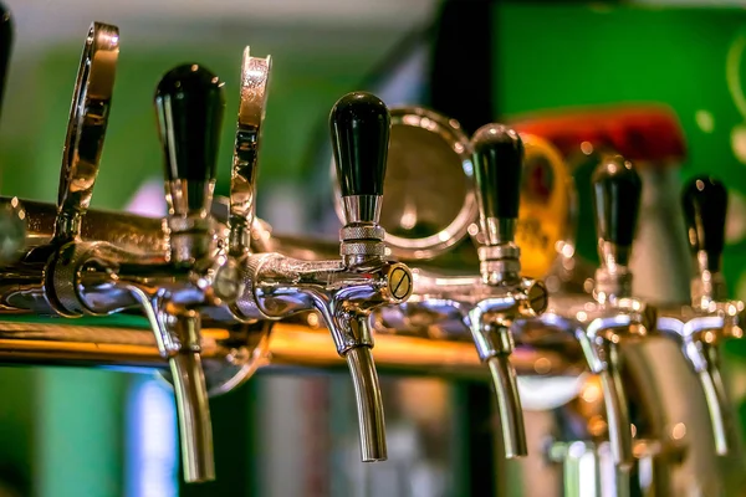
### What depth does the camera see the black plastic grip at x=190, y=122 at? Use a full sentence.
The camera is separated from the black plastic grip at x=190, y=122 by 87.0 centimeters.

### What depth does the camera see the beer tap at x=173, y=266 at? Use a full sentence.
The camera is separated from the beer tap at x=173, y=266 by 89.9 centimeters.

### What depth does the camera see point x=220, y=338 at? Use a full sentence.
The camera is separated from point x=220, y=338 by 112.5 centimeters.

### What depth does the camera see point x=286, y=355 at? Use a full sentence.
The camera is separated from point x=286, y=355 by 122.4 centimeters.

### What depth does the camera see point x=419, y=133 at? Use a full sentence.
The camera is separated from point x=419, y=133 by 134.0 centimeters.

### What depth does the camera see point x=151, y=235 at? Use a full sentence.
The camera is separated from point x=151, y=235 by 108.1 centimeters.

